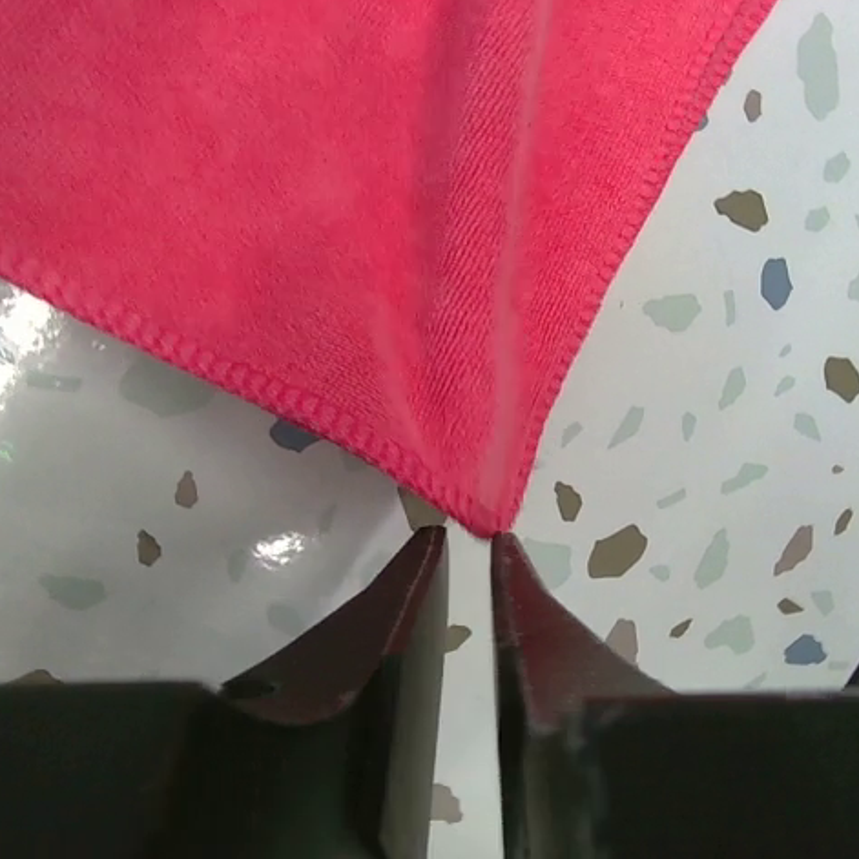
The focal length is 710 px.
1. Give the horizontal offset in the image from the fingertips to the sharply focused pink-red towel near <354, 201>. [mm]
Left by 25 mm
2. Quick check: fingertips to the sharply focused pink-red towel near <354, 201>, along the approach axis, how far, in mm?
Approx. 60 mm
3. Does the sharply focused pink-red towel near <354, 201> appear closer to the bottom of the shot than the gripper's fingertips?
No
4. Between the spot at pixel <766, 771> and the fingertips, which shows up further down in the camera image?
The spot at pixel <766, 771>
